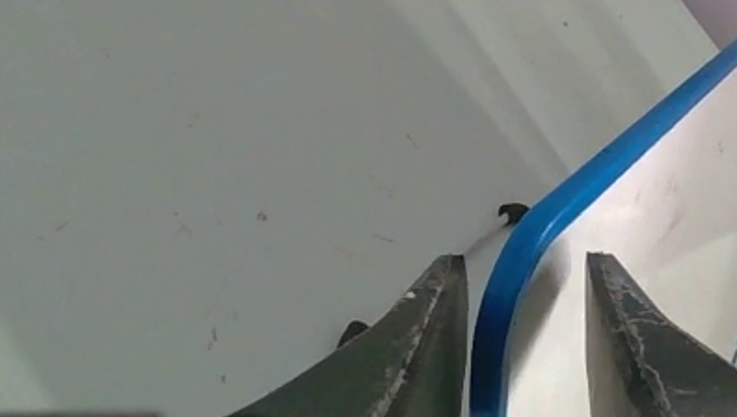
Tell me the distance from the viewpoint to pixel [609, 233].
16.2 cm

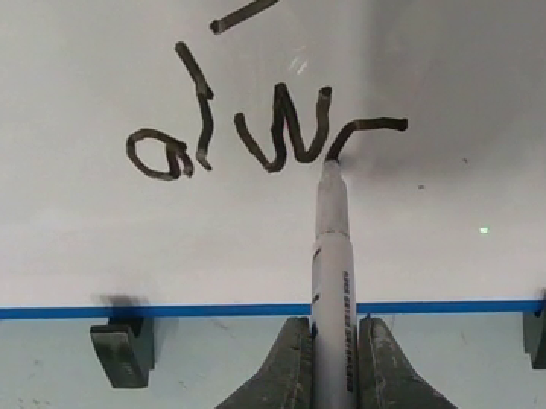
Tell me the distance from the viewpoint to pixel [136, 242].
21.0 cm

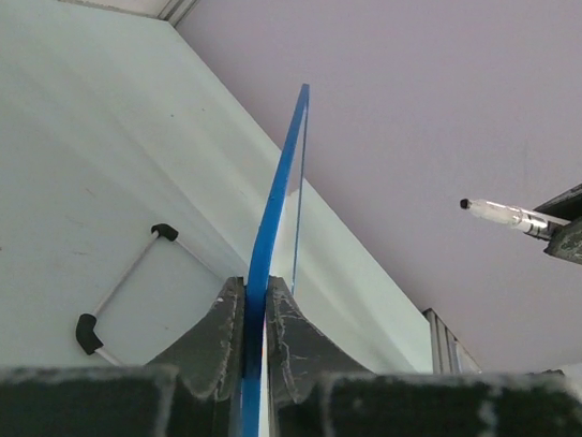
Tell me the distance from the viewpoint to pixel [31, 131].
36.2 cm

